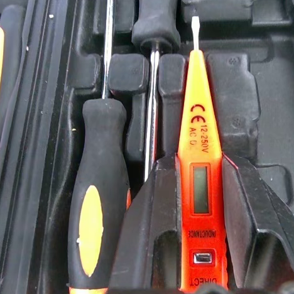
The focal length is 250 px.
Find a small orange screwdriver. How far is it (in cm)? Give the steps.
Position in the image: (199, 178)
Edges: (178, 154), (221, 153)
Apparent size = sqrt((221 - 178)^2 + (154 - 153)^2) = 43 px
Real size: about 1.6 cm
Depth = focal length * real size / apparent size = 250 * 1.6 / 43 = 9.3 cm
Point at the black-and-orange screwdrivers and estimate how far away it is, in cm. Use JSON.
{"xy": [97, 210], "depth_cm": 9.4}
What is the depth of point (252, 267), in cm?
6.5
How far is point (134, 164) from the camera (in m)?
0.11
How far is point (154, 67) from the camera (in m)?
0.12
